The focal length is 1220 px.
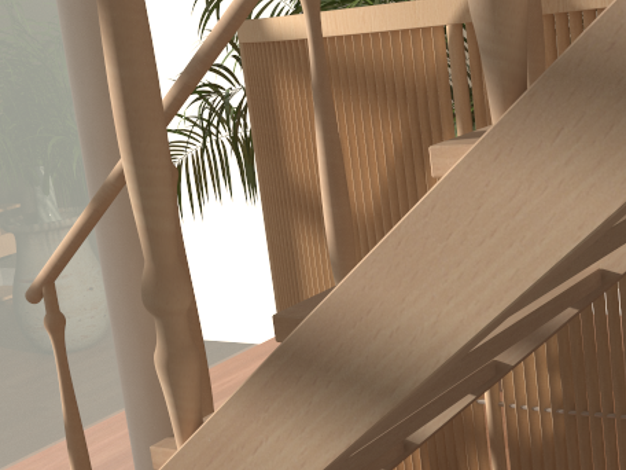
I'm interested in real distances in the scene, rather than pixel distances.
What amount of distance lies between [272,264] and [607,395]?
0.98 meters

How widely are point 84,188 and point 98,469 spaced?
1.22 meters

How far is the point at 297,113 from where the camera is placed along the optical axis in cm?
260

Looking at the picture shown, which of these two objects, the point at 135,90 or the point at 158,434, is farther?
the point at 158,434

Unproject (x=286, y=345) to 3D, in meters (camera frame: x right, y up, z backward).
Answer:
(-0.03, -0.11, -1.17)

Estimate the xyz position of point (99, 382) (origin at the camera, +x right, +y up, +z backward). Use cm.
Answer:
(-93, -64, -530)

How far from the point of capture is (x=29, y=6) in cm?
497

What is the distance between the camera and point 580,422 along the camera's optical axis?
88.6 inches

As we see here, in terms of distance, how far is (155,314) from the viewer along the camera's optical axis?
128 centimetres

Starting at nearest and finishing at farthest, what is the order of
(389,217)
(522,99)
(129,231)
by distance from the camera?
(522,99)
(389,217)
(129,231)

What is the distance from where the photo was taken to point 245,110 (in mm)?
4672

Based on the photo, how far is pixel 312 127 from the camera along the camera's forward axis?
8.41 feet

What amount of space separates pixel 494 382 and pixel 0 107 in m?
3.21

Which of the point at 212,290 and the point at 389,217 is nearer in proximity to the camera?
the point at 389,217

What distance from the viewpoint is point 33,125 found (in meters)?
4.99

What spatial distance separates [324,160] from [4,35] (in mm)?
2969

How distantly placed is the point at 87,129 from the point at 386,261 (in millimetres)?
1991

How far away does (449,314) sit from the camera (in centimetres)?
106

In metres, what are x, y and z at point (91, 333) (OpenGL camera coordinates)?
(-0.96, -0.42, -5.26)

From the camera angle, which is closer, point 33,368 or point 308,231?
point 308,231

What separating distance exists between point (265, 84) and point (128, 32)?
1.51m

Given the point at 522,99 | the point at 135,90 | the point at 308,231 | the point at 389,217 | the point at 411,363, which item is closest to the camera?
the point at 522,99

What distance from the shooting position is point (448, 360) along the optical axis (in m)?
1.07
